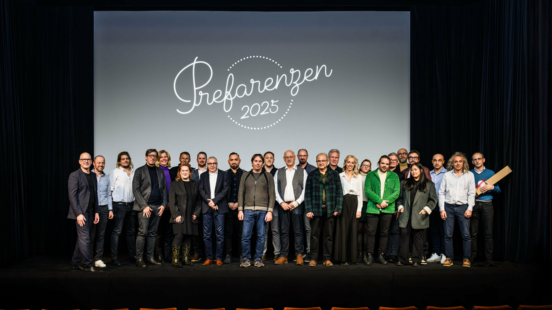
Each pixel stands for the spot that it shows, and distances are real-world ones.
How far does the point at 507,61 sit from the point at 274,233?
4107mm

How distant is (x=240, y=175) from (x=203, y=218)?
771 millimetres

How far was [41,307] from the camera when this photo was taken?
4.21 metres

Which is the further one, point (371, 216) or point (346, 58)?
point (346, 58)

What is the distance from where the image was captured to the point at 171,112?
6227mm

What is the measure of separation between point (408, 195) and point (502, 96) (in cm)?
215

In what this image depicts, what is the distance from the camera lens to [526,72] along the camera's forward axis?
16.1 ft

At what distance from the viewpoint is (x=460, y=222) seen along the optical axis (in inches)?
189

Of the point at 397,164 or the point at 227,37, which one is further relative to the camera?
the point at 227,37

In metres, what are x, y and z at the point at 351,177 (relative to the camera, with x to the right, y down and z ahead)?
(1.01, 0.29, 4.86)

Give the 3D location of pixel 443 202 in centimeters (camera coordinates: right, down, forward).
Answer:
(221, 63, 482)

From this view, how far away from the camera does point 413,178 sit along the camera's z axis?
4.81m

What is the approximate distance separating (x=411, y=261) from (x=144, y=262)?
3456 millimetres

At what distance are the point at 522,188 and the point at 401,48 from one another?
2984 mm

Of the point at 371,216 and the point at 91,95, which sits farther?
the point at 91,95

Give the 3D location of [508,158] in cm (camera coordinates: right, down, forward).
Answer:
(323, 6, 509)

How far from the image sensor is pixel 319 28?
636 centimetres

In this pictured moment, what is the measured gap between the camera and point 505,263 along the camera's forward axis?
4730 millimetres

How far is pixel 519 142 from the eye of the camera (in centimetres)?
498

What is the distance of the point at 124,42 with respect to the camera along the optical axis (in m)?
6.25

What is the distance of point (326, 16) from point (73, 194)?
4831mm
